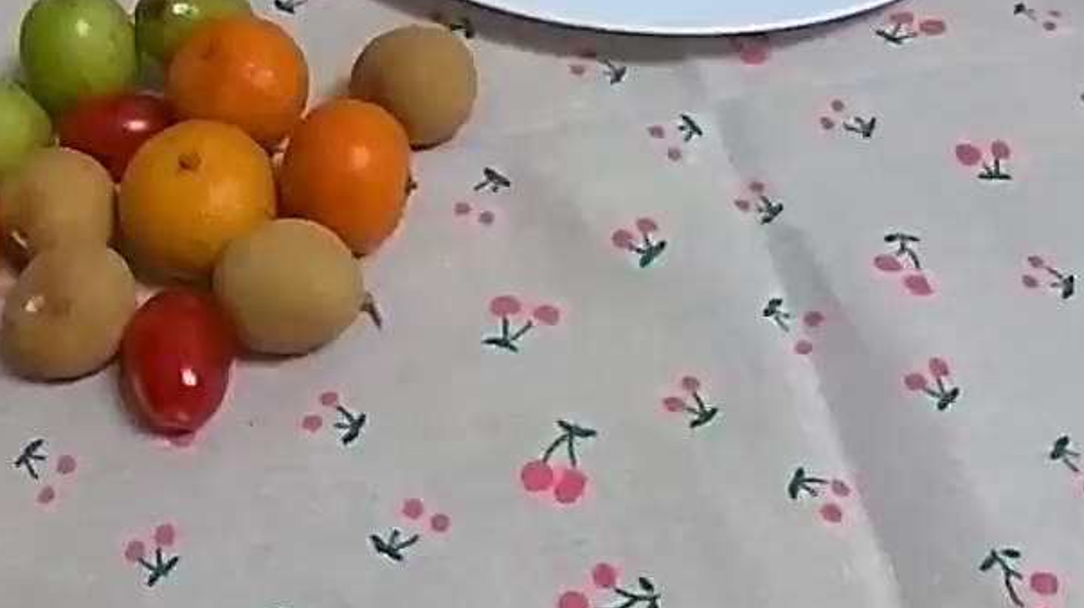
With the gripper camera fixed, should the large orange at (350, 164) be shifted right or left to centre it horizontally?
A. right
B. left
A
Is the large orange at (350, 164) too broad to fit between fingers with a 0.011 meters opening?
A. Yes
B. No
A
